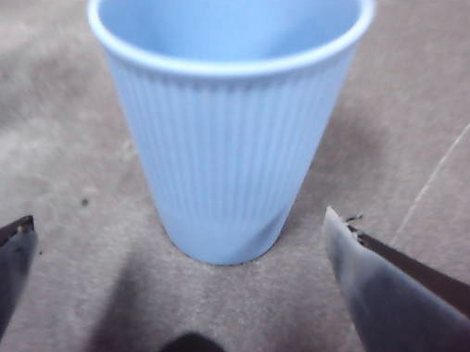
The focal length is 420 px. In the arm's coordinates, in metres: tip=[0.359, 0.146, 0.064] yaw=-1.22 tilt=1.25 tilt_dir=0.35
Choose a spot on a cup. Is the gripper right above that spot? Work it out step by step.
Cup: pixel (228, 40)
Spot straight below the gripper: (184, 228)
Error right in the picture ≈ 0.019 m
Error up in the picture ≈ 0.074 m
Picture right, in the arm's axes = (cos(yaw), sin(yaw)) = (cos(-1.22), sin(-1.22)) = (0.344, -0.939)
Picture up, in the arm's axes = (-sin(yaw), cos(yaw)) = (0.939, 0.344)
Move = error right × picture right + error up × picture up = 0.019 × (0.344, -0.939) + 0.074 × (0.939, 0.344) = (0.076, 0.008) m
Goal = tip + move = (0.359, 0.146) + (0.076, 0.008) = (0.435, 0.154) m
Distance to move = √(0.076² + 0.008²) = 0.076 m
Lined up (within 0.02 m)? 0.076 ≥ 0.02, so no
